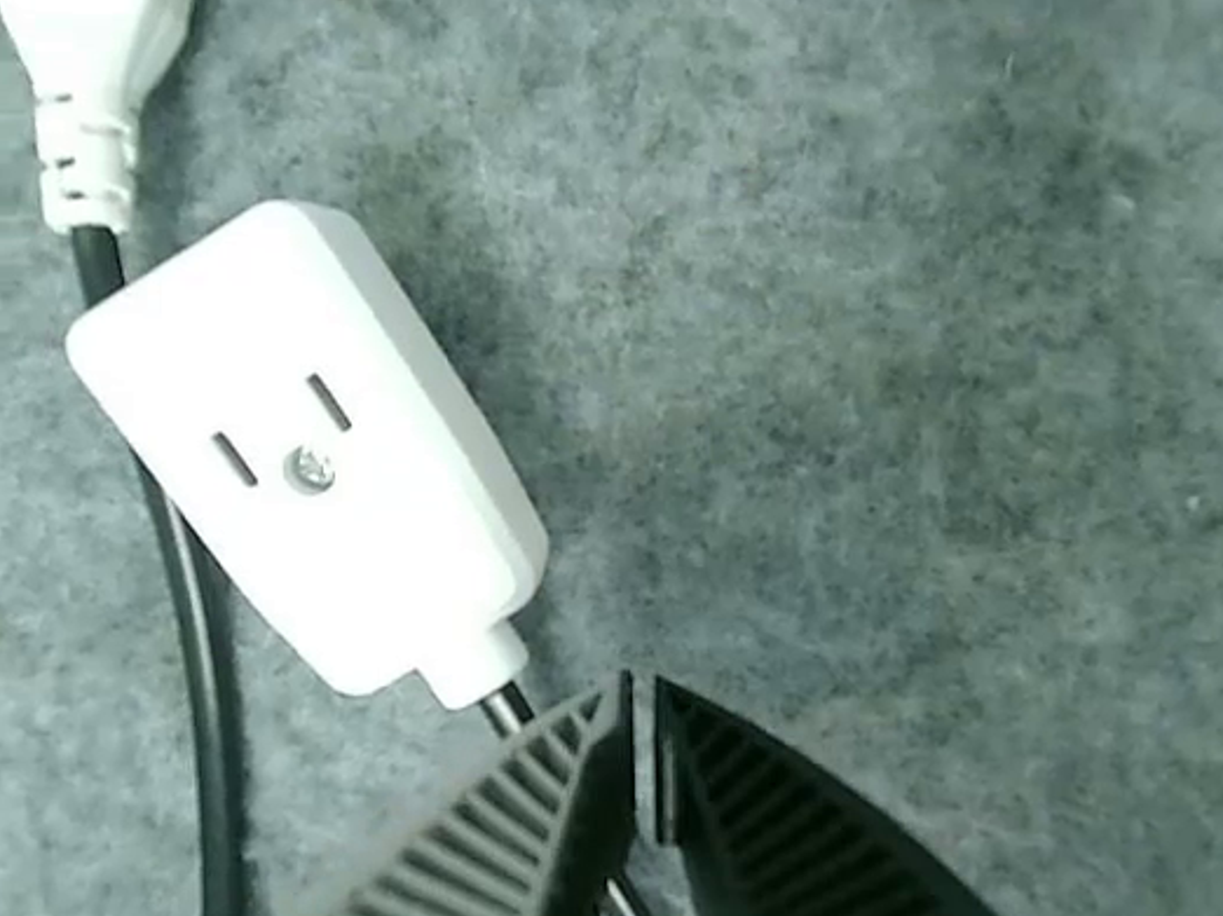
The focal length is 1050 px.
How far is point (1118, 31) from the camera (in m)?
0.127
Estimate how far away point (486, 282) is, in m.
0.133
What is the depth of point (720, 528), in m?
0.134
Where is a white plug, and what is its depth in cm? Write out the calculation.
Location: (270, 373)
Opposite edges: (187, 252), (482, 694)
Size in the image = sqrt((482 - 187)^2 + (694 - 252)^2) = 531 px
Physical size ≈ 5.6 cm
Depth = focal length * physical size / size in the image = 1050 * 5.6 / 531 = 11.1 cm
